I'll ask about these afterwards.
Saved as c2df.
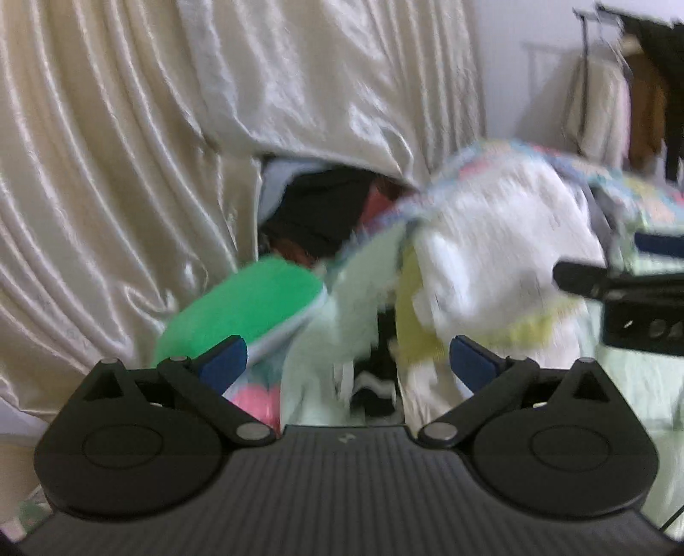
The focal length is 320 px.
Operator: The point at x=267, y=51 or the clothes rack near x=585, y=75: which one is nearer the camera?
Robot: The nearer one is the point at x=267, y=51.
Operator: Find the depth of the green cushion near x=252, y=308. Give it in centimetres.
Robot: About 53.7 cm.
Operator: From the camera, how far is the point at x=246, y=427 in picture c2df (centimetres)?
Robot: 6.4 cm or so.
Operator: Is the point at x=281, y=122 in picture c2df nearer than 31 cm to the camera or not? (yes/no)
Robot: No.
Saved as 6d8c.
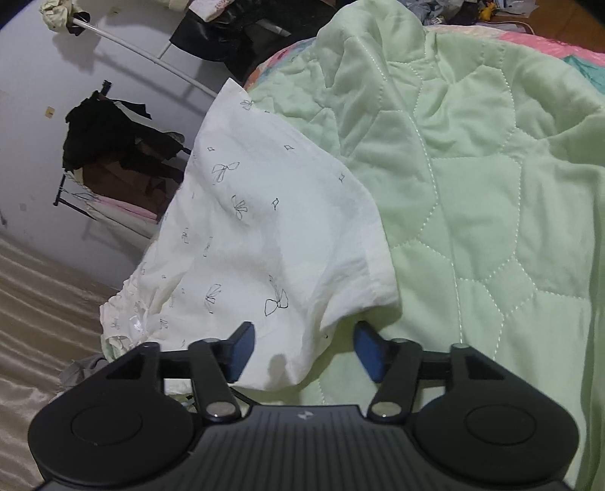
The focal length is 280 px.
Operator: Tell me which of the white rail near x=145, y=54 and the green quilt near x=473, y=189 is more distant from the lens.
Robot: The white rail, it's more distant.
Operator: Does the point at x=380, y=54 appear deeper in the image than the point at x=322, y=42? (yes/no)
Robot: No.
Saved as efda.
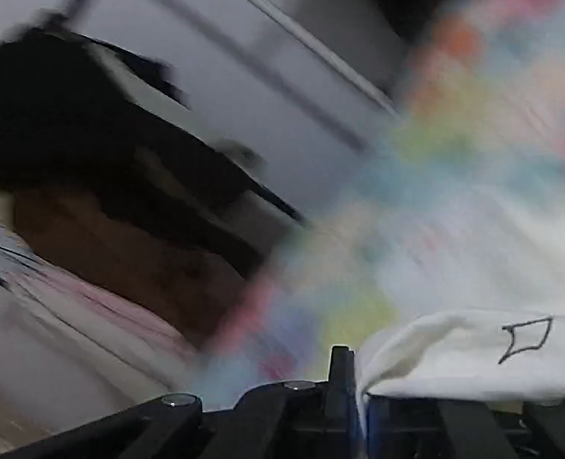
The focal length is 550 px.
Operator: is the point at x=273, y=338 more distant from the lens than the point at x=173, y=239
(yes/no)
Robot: No.
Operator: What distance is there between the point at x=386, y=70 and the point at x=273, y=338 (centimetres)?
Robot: Roughly 79.3 cm.
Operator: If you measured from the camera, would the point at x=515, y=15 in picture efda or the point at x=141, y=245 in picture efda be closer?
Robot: The point at x=515, y=15 in picture efda is closest.
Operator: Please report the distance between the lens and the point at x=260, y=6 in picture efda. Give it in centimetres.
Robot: Approximately 101.2 cm.
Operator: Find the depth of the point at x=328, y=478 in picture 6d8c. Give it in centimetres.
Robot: Estimated at 3.8 cm.
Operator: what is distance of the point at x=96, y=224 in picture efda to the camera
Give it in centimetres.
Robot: 100.0 cm, roughly.
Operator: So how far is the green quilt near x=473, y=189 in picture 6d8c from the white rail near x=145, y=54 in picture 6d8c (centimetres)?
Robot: It comes to 134.0 cm.
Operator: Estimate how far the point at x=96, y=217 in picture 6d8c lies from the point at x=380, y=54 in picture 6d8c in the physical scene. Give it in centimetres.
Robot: Around 133.3 cm.
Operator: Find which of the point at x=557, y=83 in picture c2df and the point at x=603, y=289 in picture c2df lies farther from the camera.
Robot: The point at x=557, y=83 in picture c2df is the more distant one.
